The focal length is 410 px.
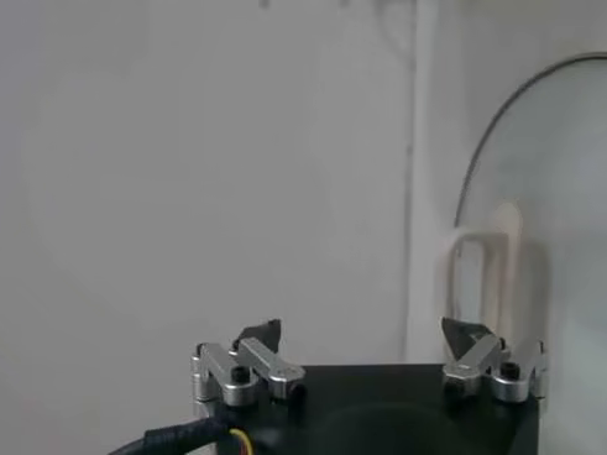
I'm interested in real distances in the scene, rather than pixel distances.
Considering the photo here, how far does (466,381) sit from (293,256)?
42.5 centimetres

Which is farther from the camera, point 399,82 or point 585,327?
point 399,82

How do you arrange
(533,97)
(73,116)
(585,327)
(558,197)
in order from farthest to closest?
(73,116) > (533,97) > (558,197) > (585,327)

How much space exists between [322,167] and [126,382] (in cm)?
39.5

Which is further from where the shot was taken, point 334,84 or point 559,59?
point 334,84

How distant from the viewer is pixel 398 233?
1.861ft

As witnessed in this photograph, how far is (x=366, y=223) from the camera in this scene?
0.57 meters

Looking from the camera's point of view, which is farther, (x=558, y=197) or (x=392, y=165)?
(x=392, y=165)

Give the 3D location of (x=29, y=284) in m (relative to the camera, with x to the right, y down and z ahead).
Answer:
(-0.358, 0.075, 0.563)

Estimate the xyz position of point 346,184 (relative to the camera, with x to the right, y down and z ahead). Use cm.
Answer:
(6.1, -5.9, 56.5)

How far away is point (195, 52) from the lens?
555 millimetres

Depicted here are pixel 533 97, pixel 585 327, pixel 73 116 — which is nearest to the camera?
pixel 585 327

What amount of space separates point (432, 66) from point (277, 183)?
0.813ft

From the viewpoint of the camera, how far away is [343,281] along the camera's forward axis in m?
0.57

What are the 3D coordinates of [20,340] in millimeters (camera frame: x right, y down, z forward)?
(-371, 149, 565)

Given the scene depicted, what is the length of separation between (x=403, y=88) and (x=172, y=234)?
14.81 inches

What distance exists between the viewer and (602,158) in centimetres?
19.8

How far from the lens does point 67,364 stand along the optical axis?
56.7 cm

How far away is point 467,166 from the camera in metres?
0.37

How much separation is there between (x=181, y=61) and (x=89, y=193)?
21.2 cm

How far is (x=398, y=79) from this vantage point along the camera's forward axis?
56.1 centimetres

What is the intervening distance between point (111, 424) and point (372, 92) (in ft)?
1.90

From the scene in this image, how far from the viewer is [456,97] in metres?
0.40
